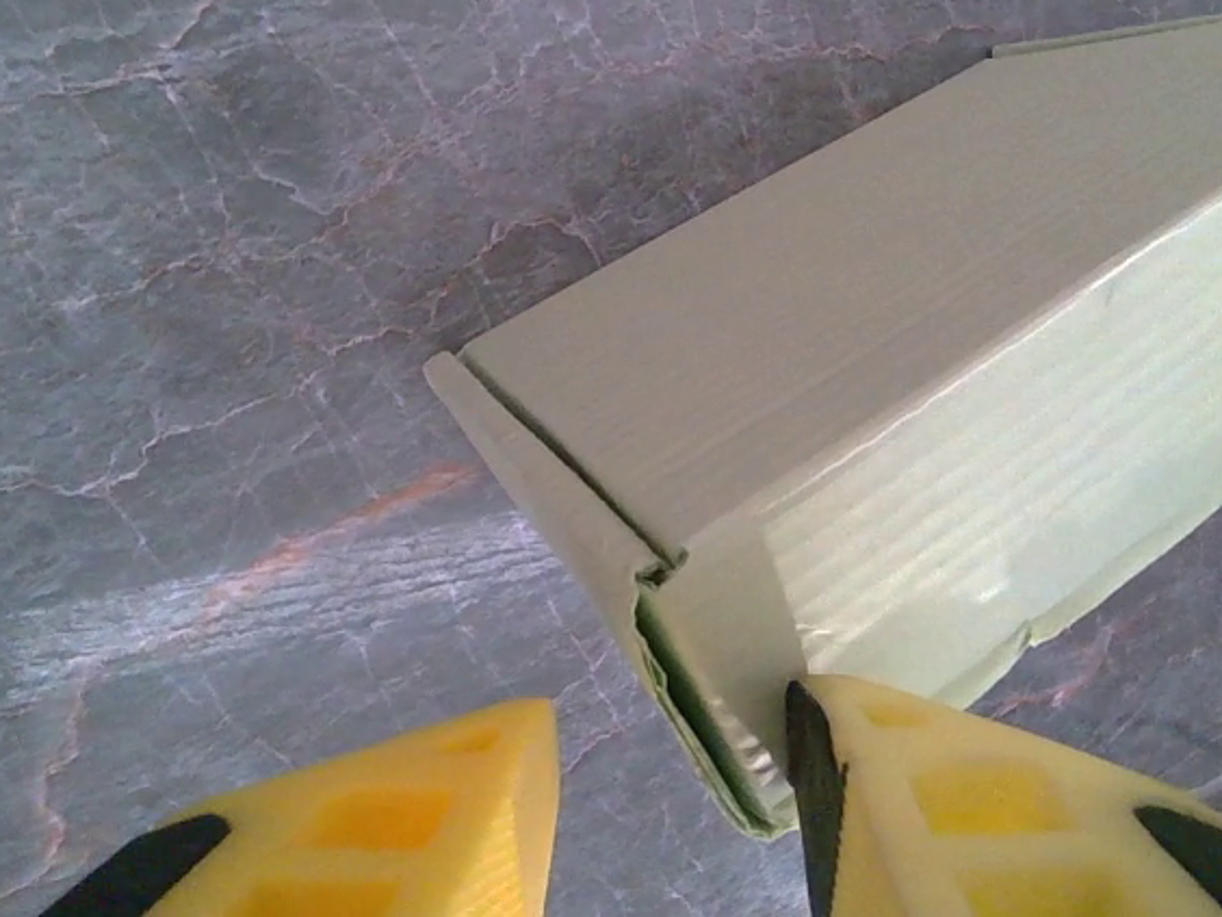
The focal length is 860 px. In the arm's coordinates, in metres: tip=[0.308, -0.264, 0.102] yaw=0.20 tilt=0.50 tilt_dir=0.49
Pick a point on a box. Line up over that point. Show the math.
Box: at (869, 423)
Where the gripper would land: (674, 714)
Offset right in the image ≈ 0.020 m
Offset up in the image ≈ 0.033 m
Image right, in the arm's axes = (cos(yaw), sin(yaw)) = (cos(0.20), sin(0.20)) = (0.980, 0.199)
Image up, in the arm's axes = (-sin(yaw), cos(yaw)) = (-0.199, 0.980)
Move = offset right × image right + offset up × image up = 0.020 × (0.980, 0.199) + 0.033 × (-0.199, 0.980) = (0.013, 0.036) m
New position = tip + move = (0.308, -0.264) + (0.013, 0.036) = (0.321, -0.228) m
Length of the move = √(0.013² + 0.036²) = 0.038 m
Lined up to begin with (within 0.02 m)? 0.038 ≥ 0.02, so no
